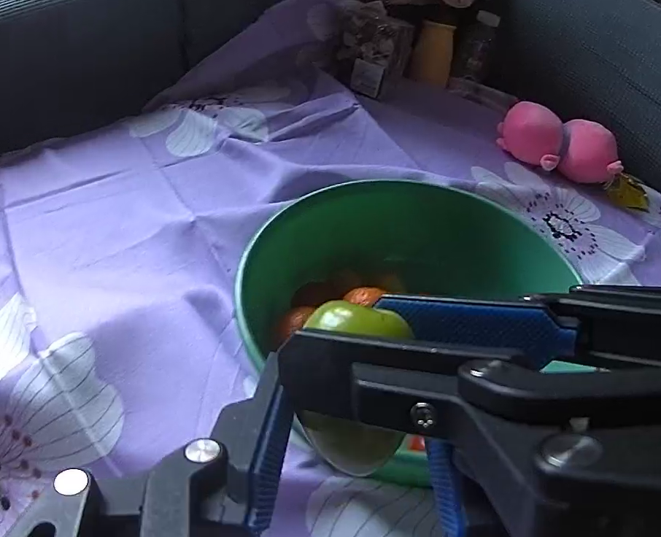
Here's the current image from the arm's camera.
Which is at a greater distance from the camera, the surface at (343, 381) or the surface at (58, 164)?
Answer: The surface at (58, 164)
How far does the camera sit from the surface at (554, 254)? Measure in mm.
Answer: 265 mm
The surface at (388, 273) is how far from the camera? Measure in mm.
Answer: 328 mm
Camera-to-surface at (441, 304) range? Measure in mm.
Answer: 117 mm
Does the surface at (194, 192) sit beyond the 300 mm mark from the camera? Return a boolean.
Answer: True
